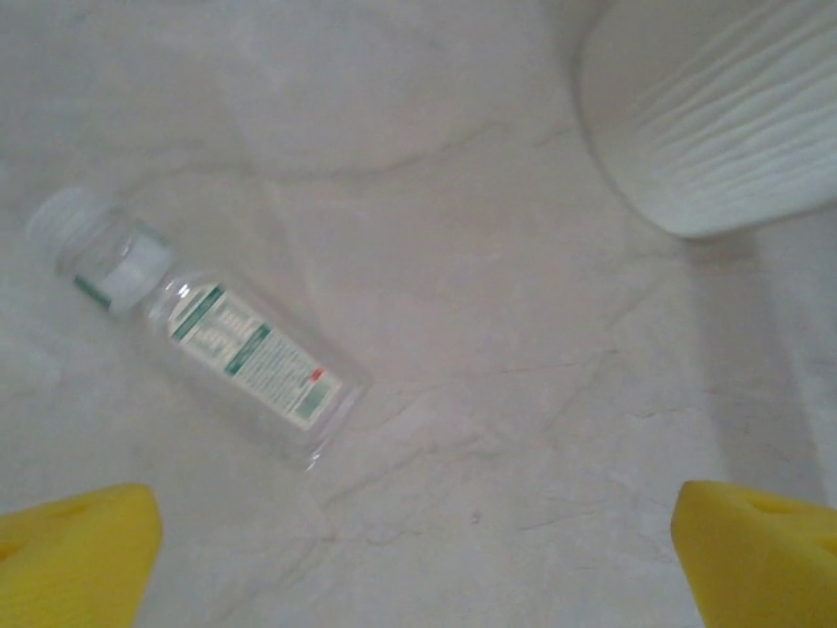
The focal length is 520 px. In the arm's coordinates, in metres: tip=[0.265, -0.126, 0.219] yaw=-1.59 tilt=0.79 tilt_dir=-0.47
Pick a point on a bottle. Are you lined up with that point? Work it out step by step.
Bottle: pixel (237, 343)
Going straight down, the gripper lands at: (261, 466)
Error right in the picture ≈ -0.021 m
Error up in the picture ≈ 0.054 m
Picture right, in the arm's axes = (cos(yaw), sin(yaw)) = (cos(-1.59), sin(-1.59)) = (-0.019, -1.000)
Picture up, in the arm's axes = (-sin(yaw), cos(yaw)) = (1.000, -0.019)
Move = error right × picture right + error up × picture up = -0.021 × (-0.019, -1.000) + 0.054 × (1.000, -0.019) = (0.054, 0.020) m
Goal = tip + move = (0.265, -0.126) + (0.054, 0.020) = (0.319, -0.106) m
Distance to move = √(0.054² + 0.020²) = 0.058 m
Lined up (within 0.02 m)? 0.058 ≥ 0.02, so no
